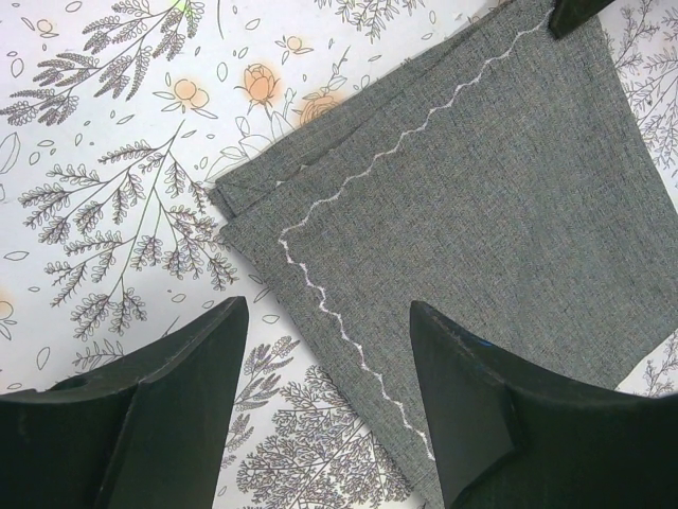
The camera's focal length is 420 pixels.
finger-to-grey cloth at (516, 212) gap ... 17.2cm
